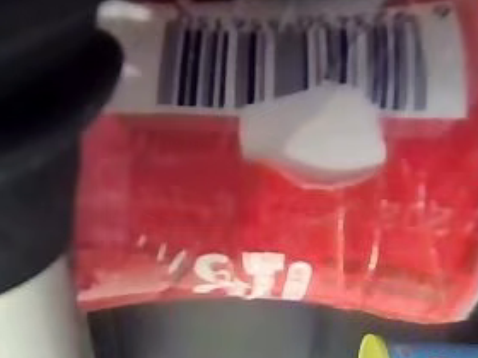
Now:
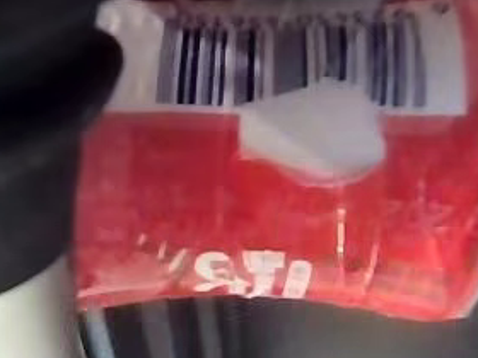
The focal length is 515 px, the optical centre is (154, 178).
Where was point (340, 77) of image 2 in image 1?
moved
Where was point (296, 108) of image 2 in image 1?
moved
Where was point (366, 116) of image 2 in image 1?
moved
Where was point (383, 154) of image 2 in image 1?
moved
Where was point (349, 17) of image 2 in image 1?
on the gripper
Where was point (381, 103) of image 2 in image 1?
moved
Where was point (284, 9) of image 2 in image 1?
on the gripper
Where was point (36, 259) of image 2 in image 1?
on the gripper
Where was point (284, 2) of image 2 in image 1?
on the gripper
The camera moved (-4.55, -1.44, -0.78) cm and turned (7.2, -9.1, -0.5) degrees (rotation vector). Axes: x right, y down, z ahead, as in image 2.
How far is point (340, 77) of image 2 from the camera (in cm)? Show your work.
In image 1: it moved, so can't triangulate
Estimated depth ≈ 8.0 cm
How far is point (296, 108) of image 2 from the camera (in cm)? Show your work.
In image 1: it moved, so can't triangulate
Estimated depth ≈ 8.0 cm
